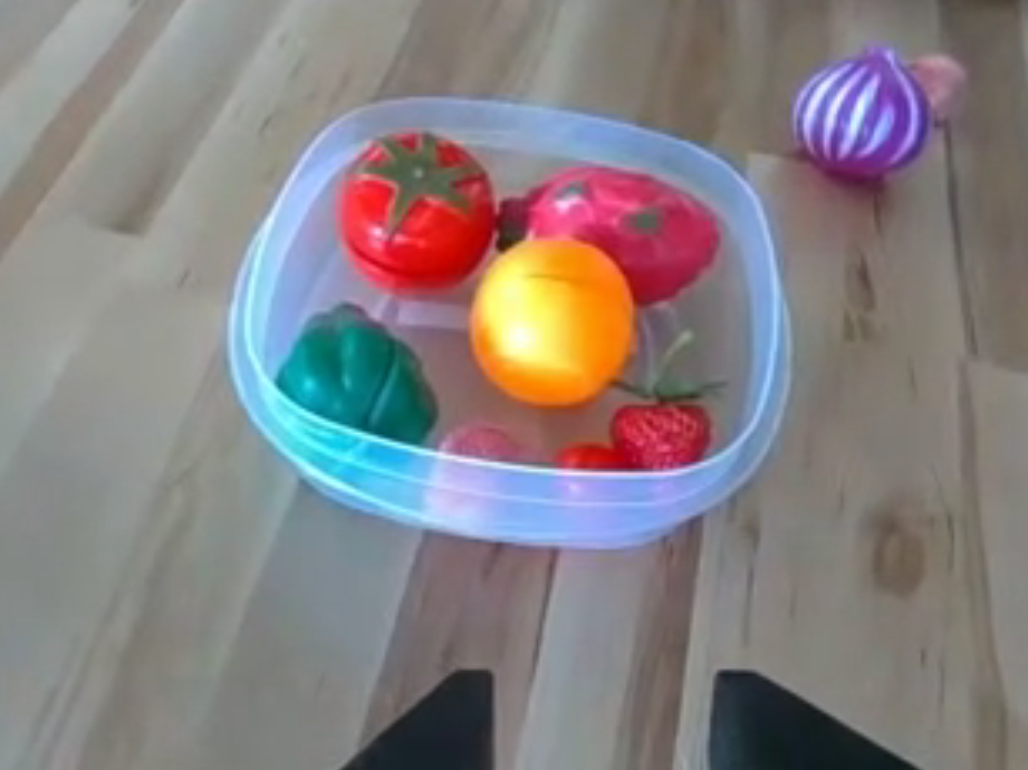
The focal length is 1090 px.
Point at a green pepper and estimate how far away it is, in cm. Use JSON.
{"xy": [349, 376], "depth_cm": 31.6}
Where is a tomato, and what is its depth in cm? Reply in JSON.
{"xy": [416, 199], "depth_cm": 35.2}
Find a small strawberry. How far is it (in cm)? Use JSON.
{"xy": [661, 430], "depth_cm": 32.5}
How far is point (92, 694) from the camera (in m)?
0.294
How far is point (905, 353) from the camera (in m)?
0.399
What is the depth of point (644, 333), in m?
0.379
